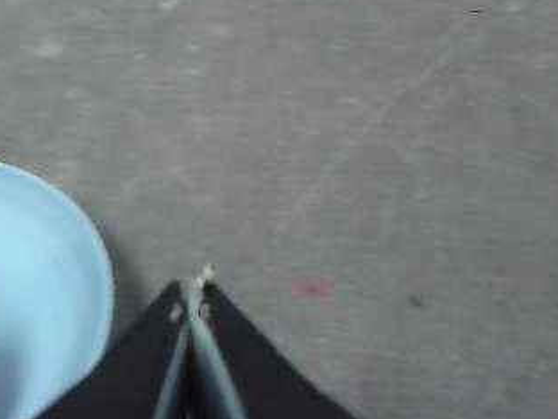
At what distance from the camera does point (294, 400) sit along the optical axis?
93 millimetres

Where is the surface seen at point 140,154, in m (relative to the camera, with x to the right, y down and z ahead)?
(-0.064, -0.025, 0.371)

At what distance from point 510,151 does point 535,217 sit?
47mm

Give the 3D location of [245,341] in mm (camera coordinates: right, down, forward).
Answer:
(-4, 17, 108)

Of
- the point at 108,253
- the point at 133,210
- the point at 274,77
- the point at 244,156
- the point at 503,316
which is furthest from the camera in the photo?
the point at 274,77

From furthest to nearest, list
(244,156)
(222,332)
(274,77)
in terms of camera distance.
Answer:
1. (274,77)
2. (244,156)
3. (222,332)

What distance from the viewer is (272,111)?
401 mm

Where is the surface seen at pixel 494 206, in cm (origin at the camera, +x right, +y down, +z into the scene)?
(8.8, -0.2, 34.4)

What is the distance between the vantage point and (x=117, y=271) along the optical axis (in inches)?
12.26

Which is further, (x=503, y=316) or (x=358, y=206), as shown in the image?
(x=358, y=206)

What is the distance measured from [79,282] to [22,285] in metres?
0.027

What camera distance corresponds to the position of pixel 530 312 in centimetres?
29.9

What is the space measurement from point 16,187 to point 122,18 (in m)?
0.204

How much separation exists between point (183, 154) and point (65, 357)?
129 mm

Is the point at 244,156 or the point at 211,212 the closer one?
the point at 211,212

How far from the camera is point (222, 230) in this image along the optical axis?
1.085 ft

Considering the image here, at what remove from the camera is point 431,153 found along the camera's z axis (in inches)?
14.69

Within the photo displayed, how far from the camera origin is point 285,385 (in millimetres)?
96

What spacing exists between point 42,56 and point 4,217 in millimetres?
164

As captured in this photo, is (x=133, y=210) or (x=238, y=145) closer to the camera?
(x=133, y=210)

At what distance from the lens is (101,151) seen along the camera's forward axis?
14.71 inches

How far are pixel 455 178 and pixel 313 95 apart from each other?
9.1 centimetres

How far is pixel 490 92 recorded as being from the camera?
1.360 ft
